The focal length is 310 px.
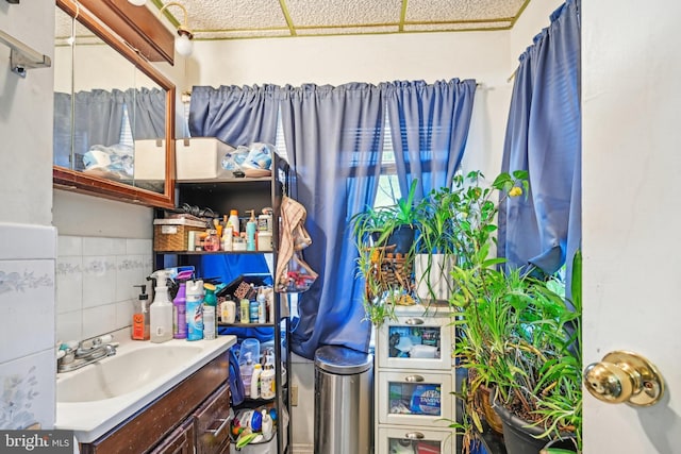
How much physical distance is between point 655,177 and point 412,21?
1767 mm

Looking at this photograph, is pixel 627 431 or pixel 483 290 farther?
pixel 483 290

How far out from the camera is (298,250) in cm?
163

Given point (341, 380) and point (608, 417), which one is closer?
point (608, 417)

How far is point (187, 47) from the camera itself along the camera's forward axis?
1560 millimetres

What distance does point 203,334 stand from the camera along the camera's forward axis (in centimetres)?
142

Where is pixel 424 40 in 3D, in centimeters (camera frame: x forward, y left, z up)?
(185, -49, 110)

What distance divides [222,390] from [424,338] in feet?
3.14

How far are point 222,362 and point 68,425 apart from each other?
2.16 ft

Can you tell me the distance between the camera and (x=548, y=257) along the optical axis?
1.22 meters

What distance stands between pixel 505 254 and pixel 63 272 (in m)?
1.84

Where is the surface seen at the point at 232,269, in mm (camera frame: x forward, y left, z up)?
(1833, 633, -249)

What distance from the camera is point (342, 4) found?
1626 mm

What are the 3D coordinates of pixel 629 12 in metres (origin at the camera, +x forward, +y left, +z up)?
(0.43, -0.39, 0.29)

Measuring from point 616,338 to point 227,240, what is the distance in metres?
1.52

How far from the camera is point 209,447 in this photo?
1201 millimetres

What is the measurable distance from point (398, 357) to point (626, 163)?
133cm

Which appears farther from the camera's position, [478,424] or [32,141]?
[478,424]

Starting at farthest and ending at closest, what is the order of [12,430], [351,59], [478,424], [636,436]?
[351,59] > [478,424] > [12,430] > [636,436]

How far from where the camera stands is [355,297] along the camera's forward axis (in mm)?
1778

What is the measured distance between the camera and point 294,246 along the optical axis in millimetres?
1608

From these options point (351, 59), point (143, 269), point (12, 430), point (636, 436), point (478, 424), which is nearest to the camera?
point (636, 436)

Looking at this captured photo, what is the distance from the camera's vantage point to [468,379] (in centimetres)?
126
